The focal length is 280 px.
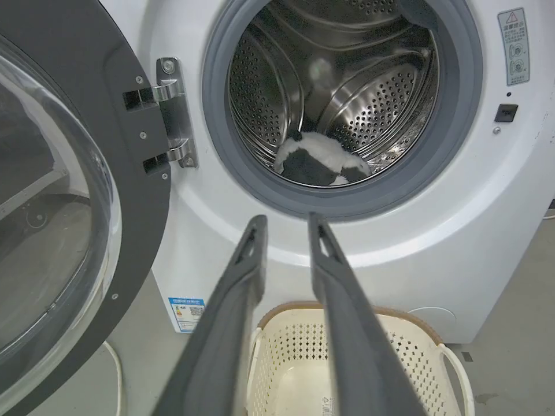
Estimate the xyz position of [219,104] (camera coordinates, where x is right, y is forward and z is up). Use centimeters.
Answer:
(-7.4, 36.0, 13.2)

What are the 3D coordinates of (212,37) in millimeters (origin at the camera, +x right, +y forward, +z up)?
(-76, 321, 198)

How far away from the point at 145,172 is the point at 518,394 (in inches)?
28.93

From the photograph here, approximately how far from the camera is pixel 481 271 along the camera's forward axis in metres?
0.44

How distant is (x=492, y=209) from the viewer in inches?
14.94

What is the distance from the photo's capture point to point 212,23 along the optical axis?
31.3 cm

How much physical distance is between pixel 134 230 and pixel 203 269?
0.18 m

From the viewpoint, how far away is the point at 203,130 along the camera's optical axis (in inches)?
15.09

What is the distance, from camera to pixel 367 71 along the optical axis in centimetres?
64.8

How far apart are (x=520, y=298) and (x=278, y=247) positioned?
2.107 feet

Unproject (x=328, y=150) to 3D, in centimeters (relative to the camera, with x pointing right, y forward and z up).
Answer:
(10.2, 56.7, 11.6)

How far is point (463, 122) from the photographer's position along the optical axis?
1.110ft

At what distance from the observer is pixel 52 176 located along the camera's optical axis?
0.849 ft

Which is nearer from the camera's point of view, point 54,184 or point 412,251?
point 54,184

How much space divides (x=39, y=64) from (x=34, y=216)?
14.2 centimetres

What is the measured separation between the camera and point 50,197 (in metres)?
0.27

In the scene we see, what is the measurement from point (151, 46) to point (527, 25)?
0.42m

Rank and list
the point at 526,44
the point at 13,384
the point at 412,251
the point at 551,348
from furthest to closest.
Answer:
the point at 551,348 > the point at 412,251 > the point at 526,44 > the point at 13,384

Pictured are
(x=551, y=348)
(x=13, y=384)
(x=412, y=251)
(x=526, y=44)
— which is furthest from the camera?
(x=551, y=348)

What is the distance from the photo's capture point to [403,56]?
615 millimetres

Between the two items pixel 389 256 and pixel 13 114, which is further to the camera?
pixel 389 256

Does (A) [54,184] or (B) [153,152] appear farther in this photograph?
(B) [153,152]

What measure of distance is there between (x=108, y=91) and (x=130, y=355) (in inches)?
21.98
